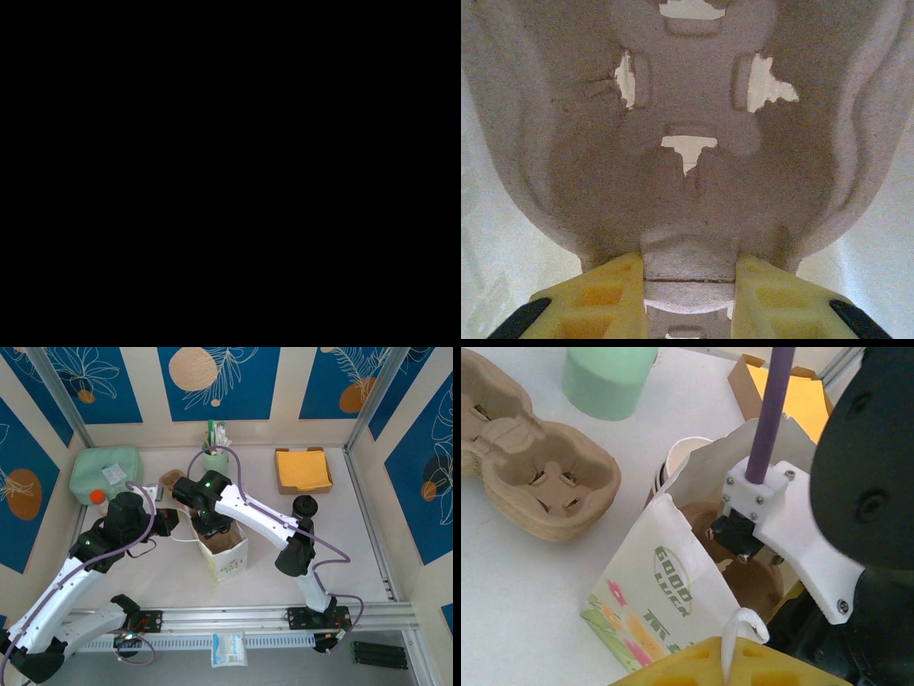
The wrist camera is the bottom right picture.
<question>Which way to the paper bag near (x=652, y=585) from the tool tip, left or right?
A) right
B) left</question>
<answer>B)</answer>
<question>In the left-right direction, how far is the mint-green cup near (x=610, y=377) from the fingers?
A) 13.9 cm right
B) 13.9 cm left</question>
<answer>B)</answer>
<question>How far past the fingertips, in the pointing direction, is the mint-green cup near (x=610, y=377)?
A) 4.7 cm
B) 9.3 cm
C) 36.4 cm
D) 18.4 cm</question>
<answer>C)</answer>
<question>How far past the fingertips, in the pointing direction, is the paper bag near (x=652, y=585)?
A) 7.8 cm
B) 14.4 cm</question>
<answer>A)</answer>
